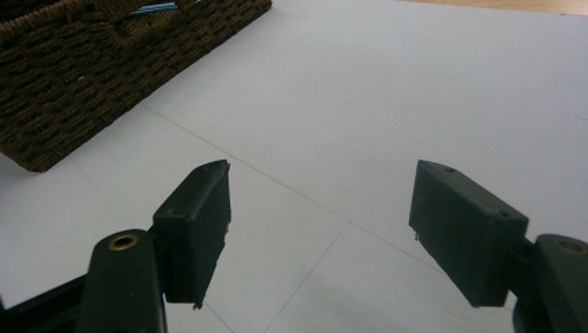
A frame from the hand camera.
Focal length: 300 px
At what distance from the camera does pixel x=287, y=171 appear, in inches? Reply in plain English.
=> The distance between the lens and pixel x=287, y=171 is 9 inches.
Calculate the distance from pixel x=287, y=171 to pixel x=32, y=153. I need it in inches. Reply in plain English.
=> A string stretched from pixel x=287, y=171 to pixel x=32, y=153 would measure 10 inches.
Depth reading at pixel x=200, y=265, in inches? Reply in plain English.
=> The image puts pixel x=200, y=265 at a depth of 3 inches.
